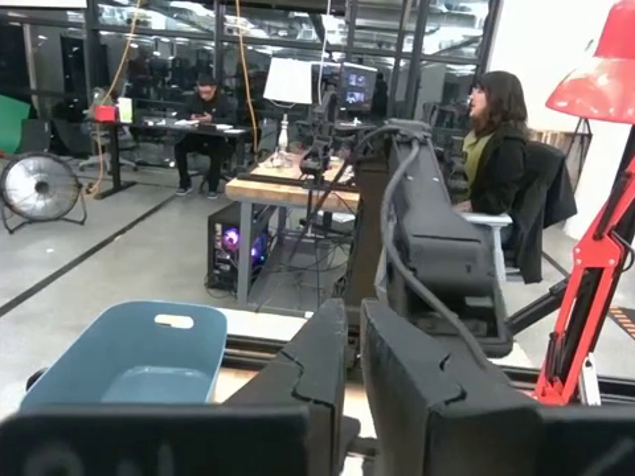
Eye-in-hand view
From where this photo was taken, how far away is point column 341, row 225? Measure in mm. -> 3035 mm.
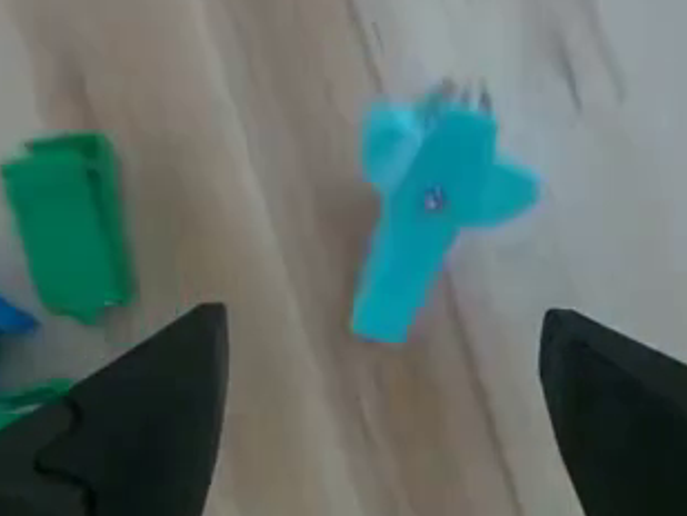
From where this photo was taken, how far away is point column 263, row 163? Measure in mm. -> 167 mm.
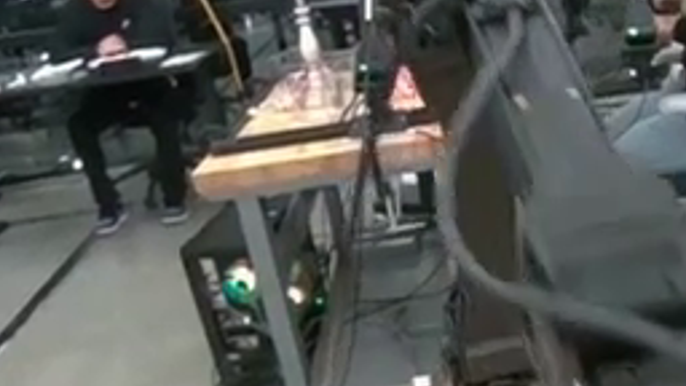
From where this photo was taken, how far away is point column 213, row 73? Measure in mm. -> 4507 mm.
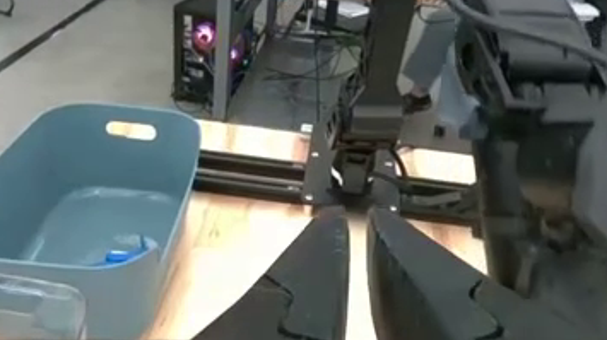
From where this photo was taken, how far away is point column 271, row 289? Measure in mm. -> 72 mm.
